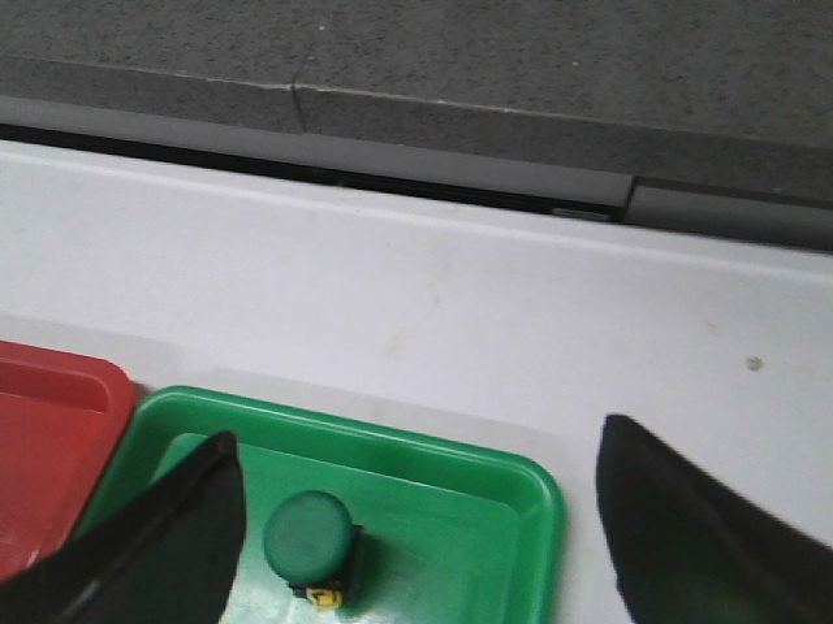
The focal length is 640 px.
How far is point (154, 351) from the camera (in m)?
0.422
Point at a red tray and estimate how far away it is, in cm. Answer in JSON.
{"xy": [52, 442], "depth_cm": 39.2}
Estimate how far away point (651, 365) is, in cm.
39.3
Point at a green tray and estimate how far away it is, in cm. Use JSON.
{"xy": [521, 469], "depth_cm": 33.6}
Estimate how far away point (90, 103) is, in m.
0.462
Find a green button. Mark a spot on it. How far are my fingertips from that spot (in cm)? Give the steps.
Where the fingertips would meet: pixel (428, 472), depth ≈ 11.7 cm
Green button: pixel (309, 540), depth ≈ 27.4 cm
Forward = object depth − fingertip depth = 27.4 − 11.7 = 15.7 cm
Right of the fingertips ≈ -4.7 cm
Down from the fingertips ≈ 7.2 cm
Total distance = √(forward² + right² + down²) = √(15.7² + (-4.7)² + 7.2²) = 17.9 cm
